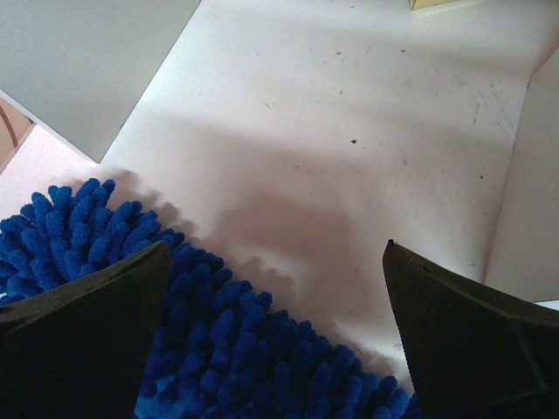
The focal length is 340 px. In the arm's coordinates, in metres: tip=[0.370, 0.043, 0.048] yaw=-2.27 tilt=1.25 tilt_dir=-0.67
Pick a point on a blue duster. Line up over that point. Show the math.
Blue duster: at (230, 358)
Spot straight below the gripper: (281, 268)
Offset right in the picture ~ -0.019 m
Offset up in the picture ~ -0.045 m
Picture right, in the arm's axes = (cos(yaw), sin(yaw)) = (cos(-2.27), sin(-2.27)) = (-0.644, -0.765)
Picture up, in the arm's axes = (-sin(yaw), cos(yaw)) = (0.765, -0.644)
Move = offset right * picture right + offset up * picture up = -0.019 * (-0.644, -0.765) + (-0.045) * (0.765, -0.644) = (-0.022, 0.044) m
Goal = tip + move = (0.370, 0.043) + (-0.022, 0.044) = (0.348, 0.087) m
Length of the move = sqrt((-0.022)**2 + 0.044**2) = 0.049 m
Lined up to begin with (within 0.02 m)? 0.049 >= 0.02, so no
